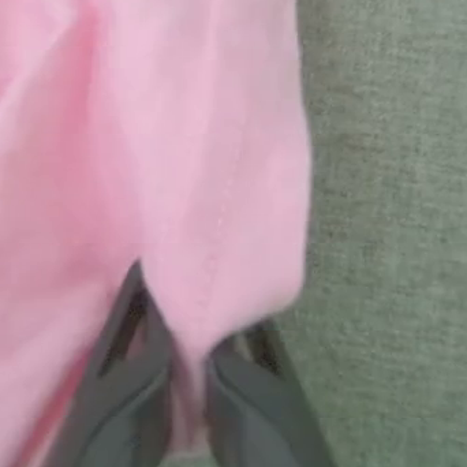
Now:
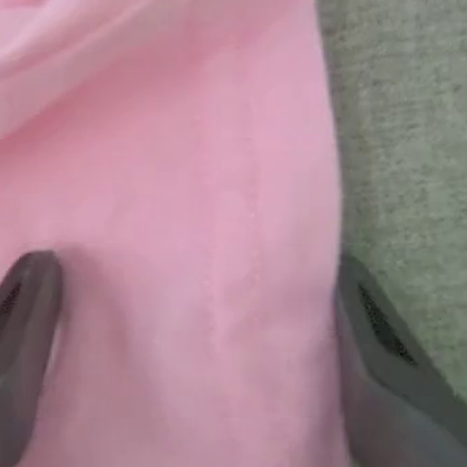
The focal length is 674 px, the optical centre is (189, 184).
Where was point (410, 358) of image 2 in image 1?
on the gripper
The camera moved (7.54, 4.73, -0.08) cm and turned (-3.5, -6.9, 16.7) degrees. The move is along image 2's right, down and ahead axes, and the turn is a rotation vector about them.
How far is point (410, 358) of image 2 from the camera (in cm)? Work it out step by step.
In image 1: it moves with the camera, so can't triangulate
Estimated depth ≈ 8.0 cm
